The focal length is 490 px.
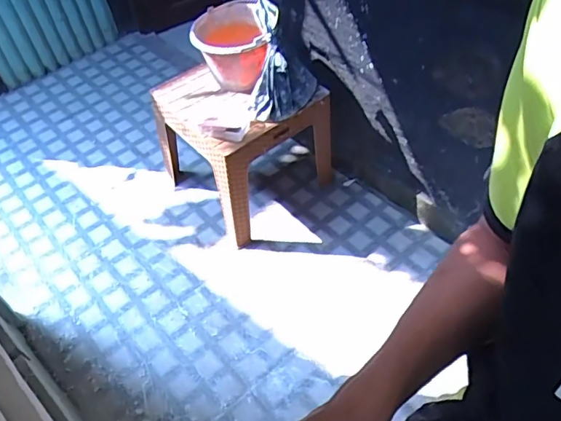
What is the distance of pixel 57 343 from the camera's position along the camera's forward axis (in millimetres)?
1510

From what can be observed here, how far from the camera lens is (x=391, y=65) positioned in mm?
1496

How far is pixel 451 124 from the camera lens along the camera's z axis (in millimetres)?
1436

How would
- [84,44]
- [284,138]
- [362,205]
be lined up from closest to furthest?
[284,138] → [362,205] → [84,44]

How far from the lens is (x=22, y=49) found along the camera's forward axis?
6.779 feet

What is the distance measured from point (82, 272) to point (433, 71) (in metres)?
1.309

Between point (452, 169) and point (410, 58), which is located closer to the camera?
point (410, 58)

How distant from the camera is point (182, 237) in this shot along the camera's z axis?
1814 mm

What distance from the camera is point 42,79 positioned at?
7.251ft

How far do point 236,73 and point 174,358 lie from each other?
3.013ft

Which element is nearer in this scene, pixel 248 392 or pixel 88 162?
pixel 248 392

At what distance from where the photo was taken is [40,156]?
77.59 inches

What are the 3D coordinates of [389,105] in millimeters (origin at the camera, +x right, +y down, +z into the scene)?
(350, -336, 1596)

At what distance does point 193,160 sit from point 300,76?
26.51 inches

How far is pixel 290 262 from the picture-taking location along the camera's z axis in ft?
5.681

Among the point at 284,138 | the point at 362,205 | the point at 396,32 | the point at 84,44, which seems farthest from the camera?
the point at 84,44

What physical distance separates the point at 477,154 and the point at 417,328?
3.968 ft

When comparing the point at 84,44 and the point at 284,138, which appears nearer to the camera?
the point at 284,138

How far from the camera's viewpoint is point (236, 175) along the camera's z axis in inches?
61.47

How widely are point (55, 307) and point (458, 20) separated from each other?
4.859 ft

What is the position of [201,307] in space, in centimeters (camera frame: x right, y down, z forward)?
(-26.5, 32.7, 163.2)

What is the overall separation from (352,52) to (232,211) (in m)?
0.648

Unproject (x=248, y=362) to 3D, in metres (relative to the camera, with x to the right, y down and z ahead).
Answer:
(-0.099, 0.469, 1.504)
